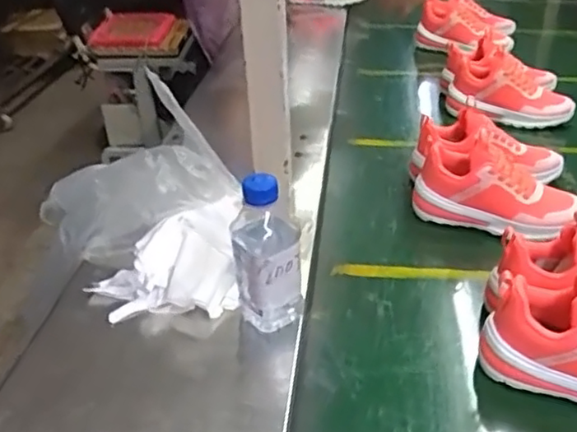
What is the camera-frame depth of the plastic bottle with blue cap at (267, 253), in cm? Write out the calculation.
Opposite edges: (262, 173), (270, 334)
True size across the view ~ 15.7 cm
Apparent size = sqrt((270 - 262)**2 + (334 - 173)**2) = 161 px
Focal length ~ 610 px
Distance from the camera = focal length * true size / apparent size = 610 * 15.7 / 161 = 59.5 cm
